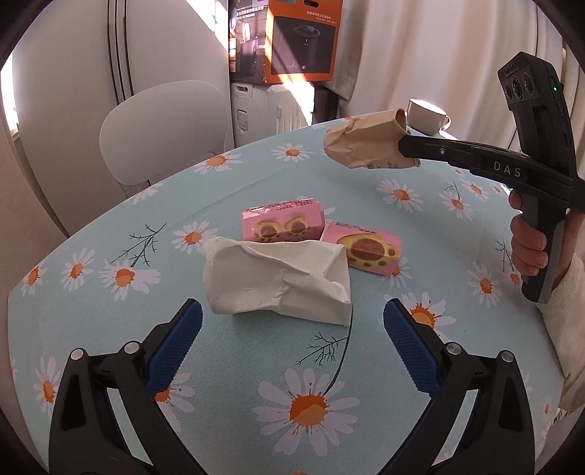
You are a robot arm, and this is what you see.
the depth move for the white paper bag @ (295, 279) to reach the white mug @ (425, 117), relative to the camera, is farther
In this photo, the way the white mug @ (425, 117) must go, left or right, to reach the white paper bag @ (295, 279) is left.
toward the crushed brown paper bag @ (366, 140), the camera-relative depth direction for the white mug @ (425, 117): closer
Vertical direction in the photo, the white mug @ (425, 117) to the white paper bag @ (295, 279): down.
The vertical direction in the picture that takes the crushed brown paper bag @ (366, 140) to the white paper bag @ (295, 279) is down.
